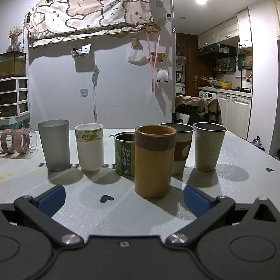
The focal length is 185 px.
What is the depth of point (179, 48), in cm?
305.4
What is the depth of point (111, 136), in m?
0.682
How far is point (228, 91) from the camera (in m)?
2.182
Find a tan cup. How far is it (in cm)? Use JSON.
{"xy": [153, 161], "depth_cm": 29.1}
